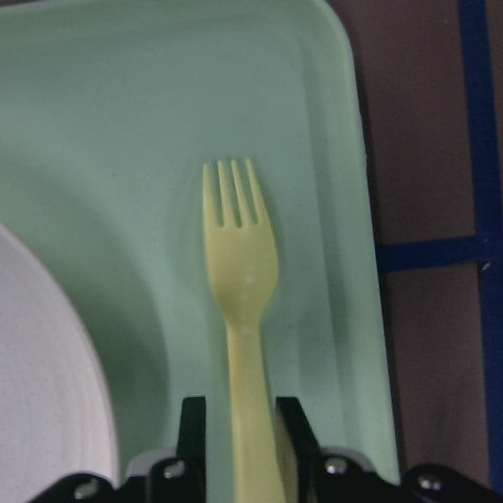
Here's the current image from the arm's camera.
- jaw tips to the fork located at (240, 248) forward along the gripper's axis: 0.018 m.
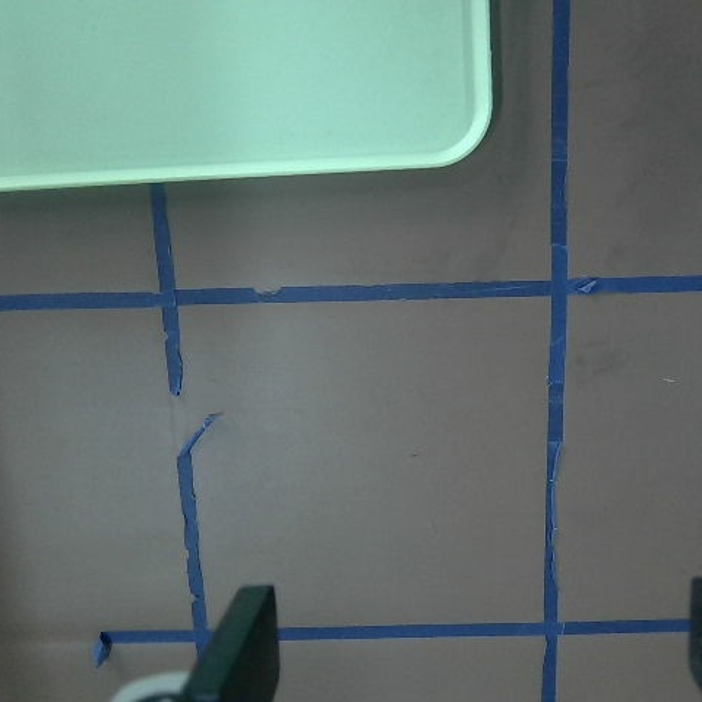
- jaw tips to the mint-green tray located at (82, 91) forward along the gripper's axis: 0.255 m.
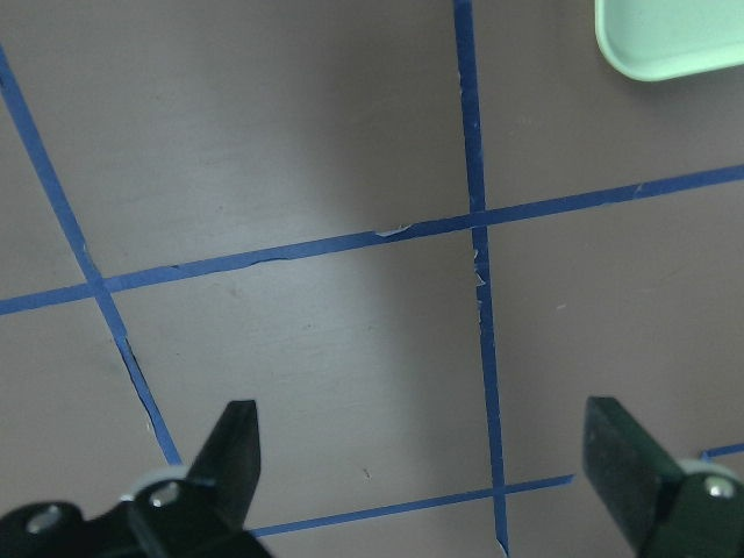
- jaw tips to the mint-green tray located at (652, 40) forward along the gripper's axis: 0.173 m.
